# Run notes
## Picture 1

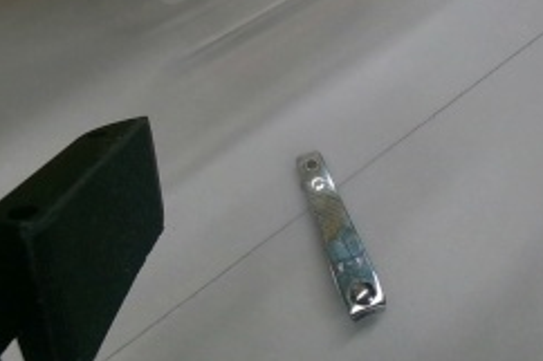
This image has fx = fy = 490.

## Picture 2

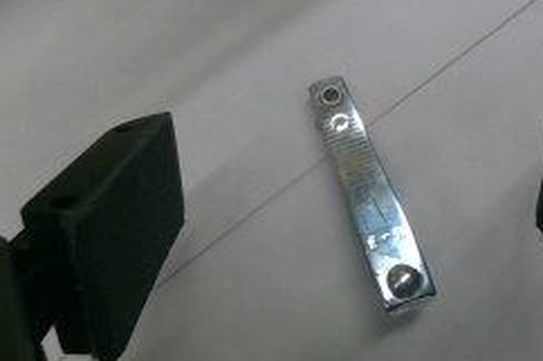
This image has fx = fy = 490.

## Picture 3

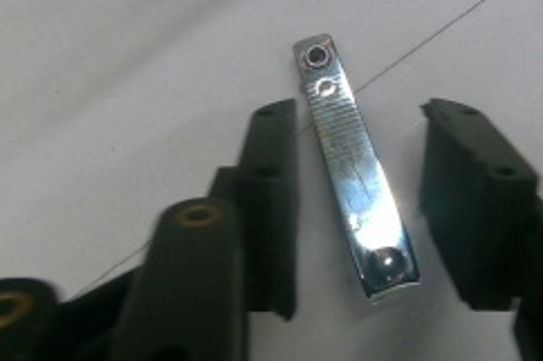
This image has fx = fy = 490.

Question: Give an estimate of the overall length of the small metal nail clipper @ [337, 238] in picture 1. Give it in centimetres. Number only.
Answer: 5.7

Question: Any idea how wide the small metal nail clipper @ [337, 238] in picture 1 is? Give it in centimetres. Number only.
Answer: 1.2

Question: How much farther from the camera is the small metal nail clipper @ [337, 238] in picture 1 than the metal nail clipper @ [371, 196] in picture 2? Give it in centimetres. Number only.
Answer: 4.6

